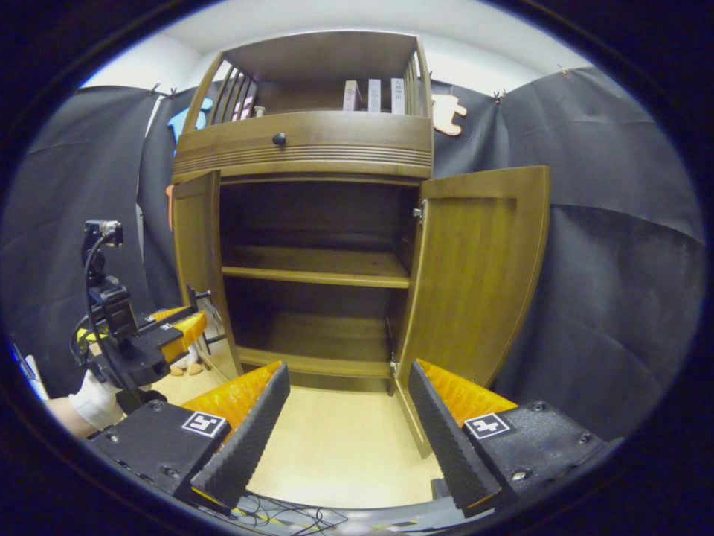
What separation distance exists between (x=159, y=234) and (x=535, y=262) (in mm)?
1194

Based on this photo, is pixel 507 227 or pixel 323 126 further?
pixel 323 126

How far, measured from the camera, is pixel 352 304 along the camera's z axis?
2.849ft

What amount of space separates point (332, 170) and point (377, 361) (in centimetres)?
54.3

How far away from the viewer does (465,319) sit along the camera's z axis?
26.8 centimetres

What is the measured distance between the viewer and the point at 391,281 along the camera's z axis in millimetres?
478

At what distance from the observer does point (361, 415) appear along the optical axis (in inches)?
19.78

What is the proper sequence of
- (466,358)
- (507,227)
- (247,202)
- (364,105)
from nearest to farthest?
(507,227) < (466,358) < (364,105) < (247,202)

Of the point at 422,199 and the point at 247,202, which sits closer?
the point at 422,199

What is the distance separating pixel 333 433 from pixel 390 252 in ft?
2.02

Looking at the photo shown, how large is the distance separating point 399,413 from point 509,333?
0.50 m

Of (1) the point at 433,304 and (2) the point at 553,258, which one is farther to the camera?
(2) the point at 553,258

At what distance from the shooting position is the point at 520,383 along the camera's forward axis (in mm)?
769

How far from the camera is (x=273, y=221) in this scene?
30.18 inches

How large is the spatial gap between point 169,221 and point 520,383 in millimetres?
1764

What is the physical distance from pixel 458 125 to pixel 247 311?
1.31 m

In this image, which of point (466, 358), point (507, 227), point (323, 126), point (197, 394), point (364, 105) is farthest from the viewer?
point (364, 105)

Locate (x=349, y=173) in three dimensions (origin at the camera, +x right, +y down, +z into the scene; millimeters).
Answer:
(-13, -191, 396)

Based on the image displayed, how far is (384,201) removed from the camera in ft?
2.48

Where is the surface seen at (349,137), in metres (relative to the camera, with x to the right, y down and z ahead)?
(-0.011, -0.271, 0.375)

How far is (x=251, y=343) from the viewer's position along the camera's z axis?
24.72 inches

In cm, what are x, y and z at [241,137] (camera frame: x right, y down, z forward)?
(-22.8, -30.0, 36.8)

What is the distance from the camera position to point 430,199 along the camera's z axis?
37.4 centimetres
